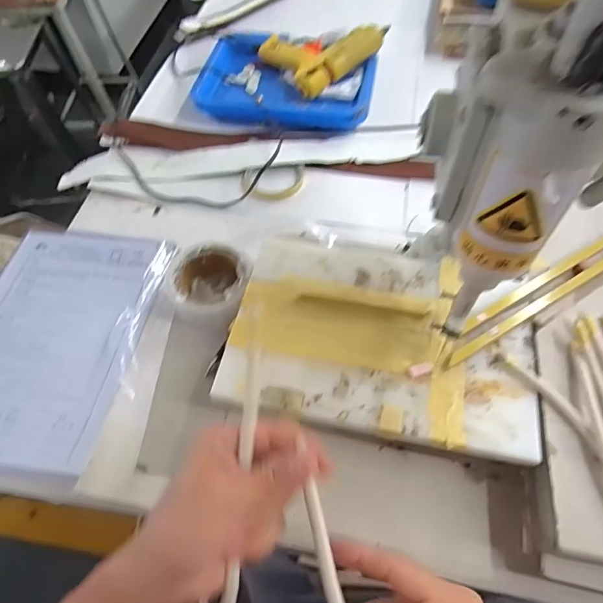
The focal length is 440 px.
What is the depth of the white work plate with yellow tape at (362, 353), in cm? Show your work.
Opposite edges: (226, 342), (538, 409)
Actual size parallel to the image plane ≈ 32.6 cm
Size in pixels = √((538 − 226)² + (409 − 342)²) = 319 px
Distance from the camera = focal length × actual size / size in pixels = 440 × 32.6 / 319 = 45.0 cm
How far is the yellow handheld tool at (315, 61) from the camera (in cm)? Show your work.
Opposite edges: (257, 56), (383, 42)
Actual size parallel to the image plane ≈ 21.6 cm
Size in pixels = √((383 − 257)² + (56 − 42)²) = 127 px
Distance from the camera = focal length × actual size / size in pixels = 440 × 21.6 / 127 = 74.8 cm
